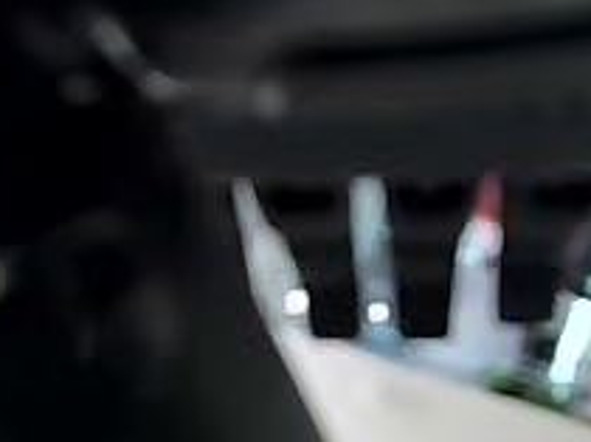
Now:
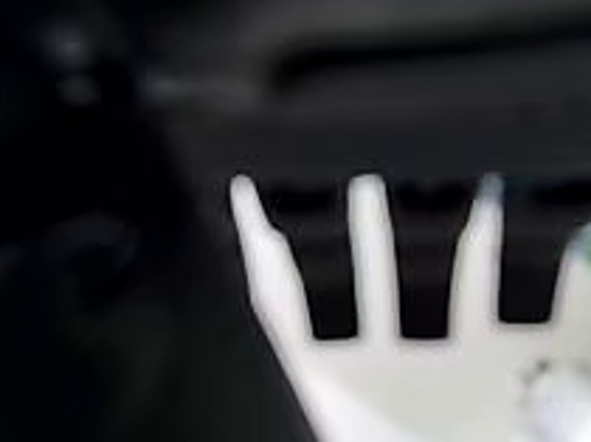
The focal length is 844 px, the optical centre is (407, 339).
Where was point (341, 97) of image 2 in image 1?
on the gripper
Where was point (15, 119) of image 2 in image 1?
on the gripper
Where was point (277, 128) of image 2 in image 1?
on the gripper
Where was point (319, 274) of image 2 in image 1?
on the gripper
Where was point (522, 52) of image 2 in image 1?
on the gripper
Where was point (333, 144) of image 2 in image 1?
on the gripper
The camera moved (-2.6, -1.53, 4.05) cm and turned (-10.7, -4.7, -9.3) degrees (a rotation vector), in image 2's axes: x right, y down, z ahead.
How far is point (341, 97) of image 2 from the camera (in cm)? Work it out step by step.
In image 1: it moves with the camera, so can't triangulate
Depth ≈ 6.4 cm
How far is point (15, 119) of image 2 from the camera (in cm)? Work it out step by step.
In image 1: it moves with the camera, so can't triangulate
Depth ≈ 6.2 cm
